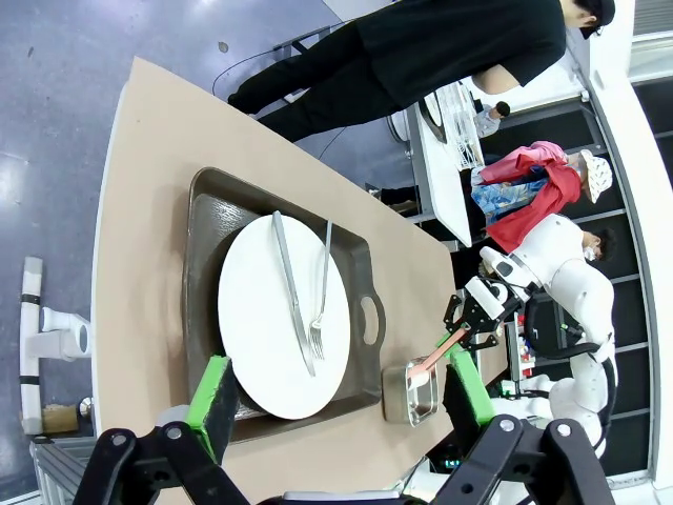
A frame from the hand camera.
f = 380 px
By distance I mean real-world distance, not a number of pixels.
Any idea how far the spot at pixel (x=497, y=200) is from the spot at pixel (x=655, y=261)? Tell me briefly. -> About 2.82 meters, straight-line.
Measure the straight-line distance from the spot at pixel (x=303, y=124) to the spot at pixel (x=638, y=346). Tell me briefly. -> approx 4.22 meters
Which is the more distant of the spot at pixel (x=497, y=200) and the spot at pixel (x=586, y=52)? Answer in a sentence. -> The spot at pixel (x=586, y=52), it's more distant.
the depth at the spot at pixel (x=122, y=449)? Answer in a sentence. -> It's roughly 0.08 meters from the lens.
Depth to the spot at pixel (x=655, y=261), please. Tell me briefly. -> Depth: 3.10 meters.
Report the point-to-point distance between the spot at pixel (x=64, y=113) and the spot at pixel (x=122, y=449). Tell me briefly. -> About 1.39 meters apart.
